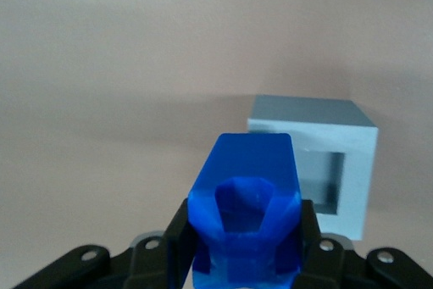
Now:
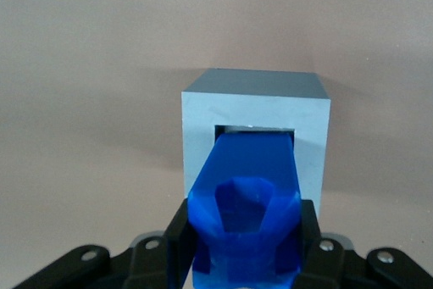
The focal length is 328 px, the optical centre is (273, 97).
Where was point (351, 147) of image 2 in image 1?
[381, 168]
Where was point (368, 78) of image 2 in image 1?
[398, 105]
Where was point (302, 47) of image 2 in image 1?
[340, 78]
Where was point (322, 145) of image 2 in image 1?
[368, 167]
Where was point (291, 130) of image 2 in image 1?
[342, 154]
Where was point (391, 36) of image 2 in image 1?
[419, 68]
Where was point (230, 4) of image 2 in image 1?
[278, 39]
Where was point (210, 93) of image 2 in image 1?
[274, 121]
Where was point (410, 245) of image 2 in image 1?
[432, 259]
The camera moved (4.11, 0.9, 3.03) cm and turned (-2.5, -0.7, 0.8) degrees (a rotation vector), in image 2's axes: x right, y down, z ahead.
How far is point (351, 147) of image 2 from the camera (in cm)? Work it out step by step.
In image 1: (381, 168)
Lens distortion: small
With the camera's turn undone = (381, 168) rotated by (2.5, 0.7, -0.8) degrees = (385, 152)
Parallax in x = 385 - 351 = 34 px
Pixels from centre = 385 - 273 = 112 px
Depth = (focal length × move right - pixels from centre × move ahead) / parallax = (328 × 4.11 - 112 × 3.03) / 34 = (1348.08 - 339.36) / 34 = 1008.72 / 34 = 29.7 cm
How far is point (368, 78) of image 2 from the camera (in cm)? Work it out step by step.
In image 1: (398, 105)
Lens distortion: small
With the camera's turn undone = (398, 105) rotated by (2.5, 0.7, -0.8) degrees = (403, 89)
Parallax in x = 403 - 368 = 35 px
Pixels from centre = 403 - 273 = 130 px
Depth = (focal length × move right - pixels from centre × move ahead) / parallax = (328 × 4.11 - 130 × 3.03) / 35 = (1348.08 - 393.9) / 35 = 954.18 / 35 = 27.3 cm
